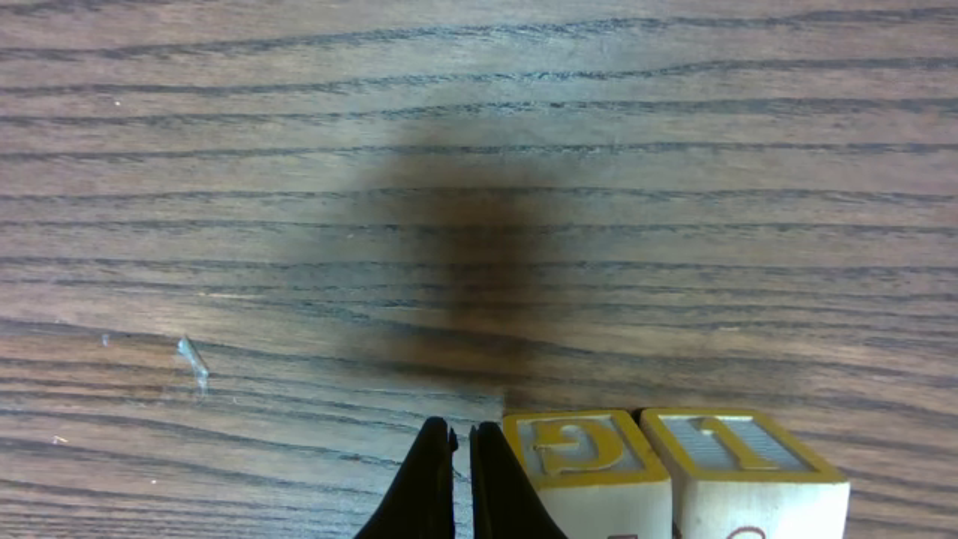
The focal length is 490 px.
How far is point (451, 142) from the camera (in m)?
0.107
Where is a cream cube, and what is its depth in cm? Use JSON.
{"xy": [756, 488], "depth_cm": 8.5}
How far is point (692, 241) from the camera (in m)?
0.110
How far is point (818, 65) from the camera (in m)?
0.104
